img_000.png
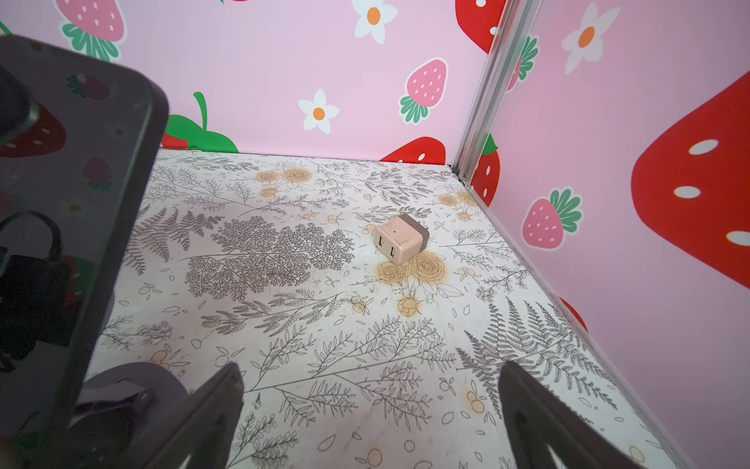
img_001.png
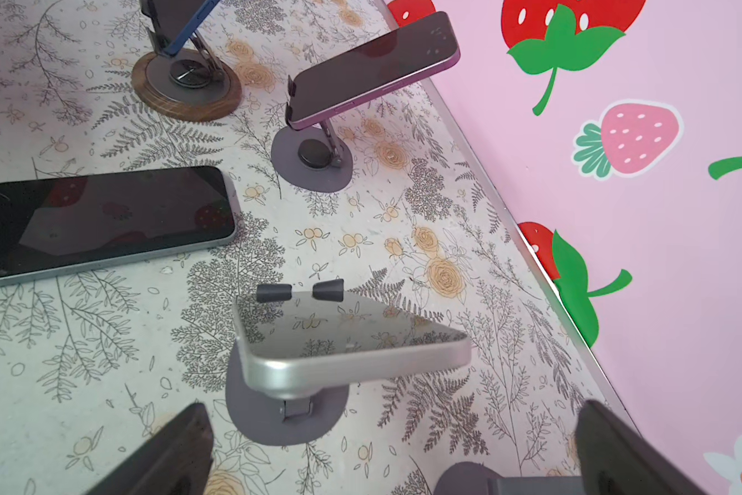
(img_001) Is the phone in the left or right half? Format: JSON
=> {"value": "left"}
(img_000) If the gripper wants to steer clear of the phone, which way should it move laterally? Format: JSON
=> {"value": "right"}
